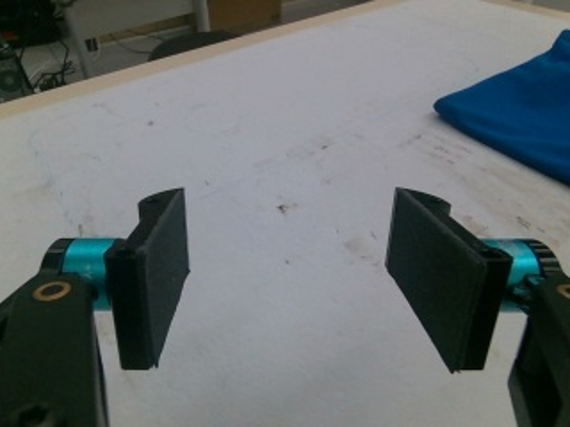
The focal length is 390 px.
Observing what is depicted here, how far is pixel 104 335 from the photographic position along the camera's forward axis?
183mm

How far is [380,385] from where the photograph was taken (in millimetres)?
172

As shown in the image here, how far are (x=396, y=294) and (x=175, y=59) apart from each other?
1.176 feet

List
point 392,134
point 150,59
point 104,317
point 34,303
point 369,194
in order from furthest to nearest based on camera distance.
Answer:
1. point 150,59
2. point 392,134
3. point 369,194
4. point 104,317
5. point 34,303

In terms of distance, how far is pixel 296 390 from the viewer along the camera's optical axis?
0.552 ft

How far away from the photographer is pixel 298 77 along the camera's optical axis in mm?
390

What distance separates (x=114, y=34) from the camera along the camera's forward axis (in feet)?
6.846

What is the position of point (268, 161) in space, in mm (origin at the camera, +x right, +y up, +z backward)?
(-13, 39, -288)

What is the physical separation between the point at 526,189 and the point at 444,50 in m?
0.240

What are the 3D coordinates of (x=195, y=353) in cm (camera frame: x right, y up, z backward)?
(-4.2, -6.6, -17.8)

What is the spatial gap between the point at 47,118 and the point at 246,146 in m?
0.190

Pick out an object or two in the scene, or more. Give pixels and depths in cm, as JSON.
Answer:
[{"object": "blue cloth", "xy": [545, 111], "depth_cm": 33.2}]

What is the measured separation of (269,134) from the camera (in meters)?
0.315

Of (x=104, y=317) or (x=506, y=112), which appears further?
(x=506, y=112)

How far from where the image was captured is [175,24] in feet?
6.977

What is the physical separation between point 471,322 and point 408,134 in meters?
0.260

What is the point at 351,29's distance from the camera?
1.609 feet
